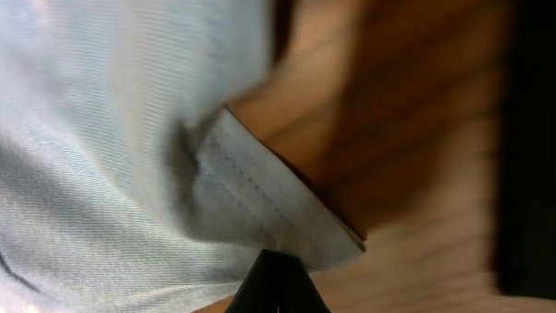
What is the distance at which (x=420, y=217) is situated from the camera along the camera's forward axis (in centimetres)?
7.7

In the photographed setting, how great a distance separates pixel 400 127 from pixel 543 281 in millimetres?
57

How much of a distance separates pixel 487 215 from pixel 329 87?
0.049 meters

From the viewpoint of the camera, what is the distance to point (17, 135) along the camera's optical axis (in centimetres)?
9.8

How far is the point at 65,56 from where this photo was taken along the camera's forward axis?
0.267ft

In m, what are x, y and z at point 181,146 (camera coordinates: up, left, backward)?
(0.003, 0.027, -0.084)

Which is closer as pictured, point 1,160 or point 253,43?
point 253,43

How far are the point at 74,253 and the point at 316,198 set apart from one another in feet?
0.331

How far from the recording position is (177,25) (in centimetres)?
6.9

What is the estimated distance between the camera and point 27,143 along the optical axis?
9.9 centimetres

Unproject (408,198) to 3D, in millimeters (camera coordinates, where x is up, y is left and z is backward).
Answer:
(-11, -33, -75)

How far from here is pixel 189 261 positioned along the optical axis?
0.105m

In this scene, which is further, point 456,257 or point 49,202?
point 49,202

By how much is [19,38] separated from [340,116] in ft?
0.294

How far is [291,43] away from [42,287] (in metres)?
0.156

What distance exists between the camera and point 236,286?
0.105 meters

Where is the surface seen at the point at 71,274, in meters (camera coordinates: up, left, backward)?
(-0.049, 0.086, -0.124)

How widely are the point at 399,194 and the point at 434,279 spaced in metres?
0.030

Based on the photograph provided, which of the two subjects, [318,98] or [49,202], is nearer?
[318,98]

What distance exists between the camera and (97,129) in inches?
3.52

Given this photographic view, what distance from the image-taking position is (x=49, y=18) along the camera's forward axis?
0.251ft
